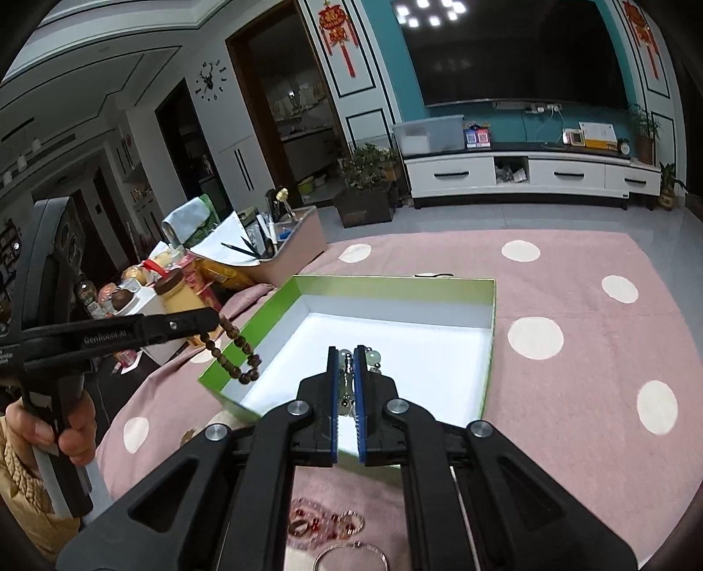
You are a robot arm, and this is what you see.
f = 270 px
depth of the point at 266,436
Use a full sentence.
In this image, the depth of the point at 266,436 is roughly 6.4 centimetres.
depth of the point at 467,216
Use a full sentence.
In this image, the depth of the point at 467,216 is roughly 156.1 centimetres.
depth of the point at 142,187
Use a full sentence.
In this image, the depth of the point at 142,187 is roughly 291.8 centimetres.
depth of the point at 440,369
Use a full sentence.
In this image, the depth of the point at 440,369 is roughly 27.0 centimetres.
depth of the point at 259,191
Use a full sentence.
In this image, the depth of the point at 259,191 is roughly 268.8 centimetres.
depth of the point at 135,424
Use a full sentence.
In this image, the depth of the point at 135,424 is roughly 29.7 centimetres.
